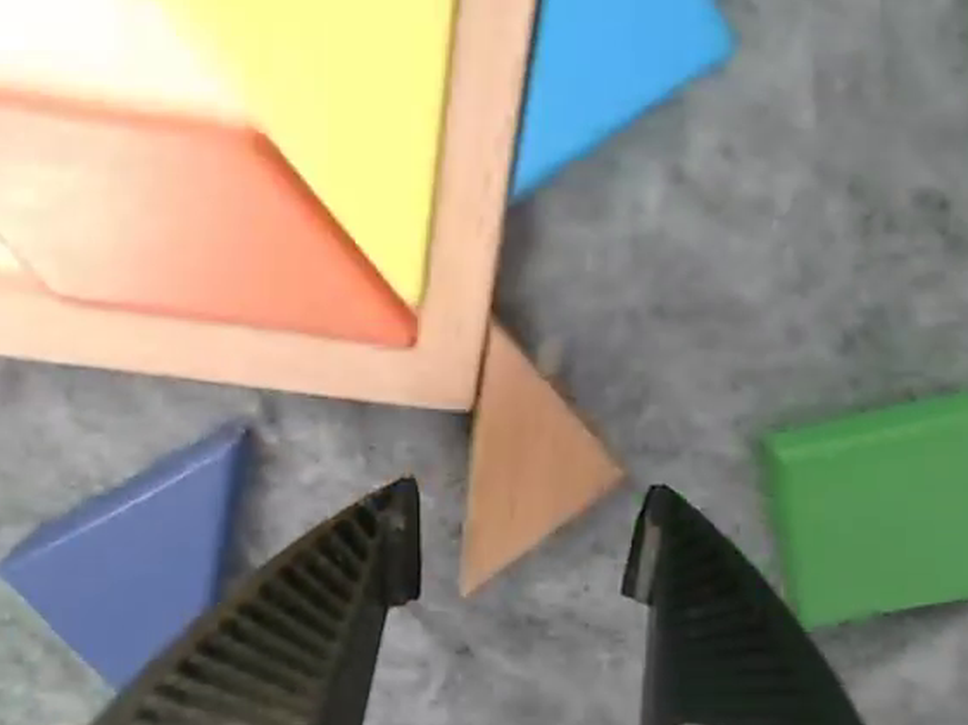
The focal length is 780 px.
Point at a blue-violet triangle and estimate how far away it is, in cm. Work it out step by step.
Position in the image: (138, 548)
Endpoints: (54, 631), (252, 444)
Size in pixels = sqrt((252 - 54)^2 + (631 - 444)^2) = 272 px
Real size: about 4.5 cm
Distance = focal length * real size / size in pixels = 780 * 4.5 / 272 = 12.9 cm
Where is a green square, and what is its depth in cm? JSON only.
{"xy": [899, 504], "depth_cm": 12.2}
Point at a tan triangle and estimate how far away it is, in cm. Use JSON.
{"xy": [528, 461], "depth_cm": 11.9}
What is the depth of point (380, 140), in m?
0.099
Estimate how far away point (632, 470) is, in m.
0.129
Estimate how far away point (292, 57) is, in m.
0.095
